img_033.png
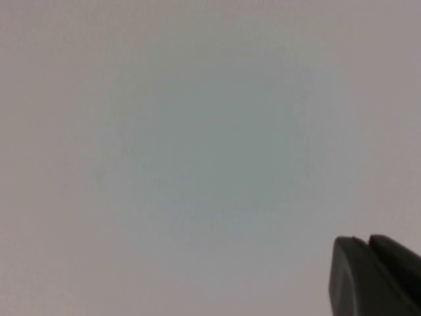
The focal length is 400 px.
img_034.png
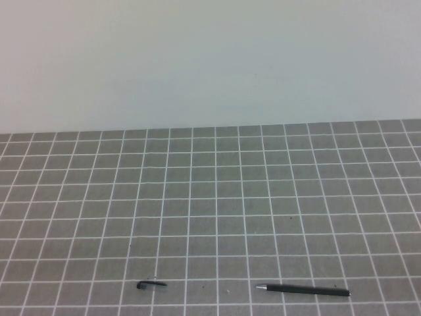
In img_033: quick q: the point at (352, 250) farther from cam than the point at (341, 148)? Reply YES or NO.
NO
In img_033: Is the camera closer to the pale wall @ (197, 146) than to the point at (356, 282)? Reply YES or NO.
NO
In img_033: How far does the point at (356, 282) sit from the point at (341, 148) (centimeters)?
approximately 32.8 cm
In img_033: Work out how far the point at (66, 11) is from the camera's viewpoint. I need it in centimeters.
approximately 38.4 cm
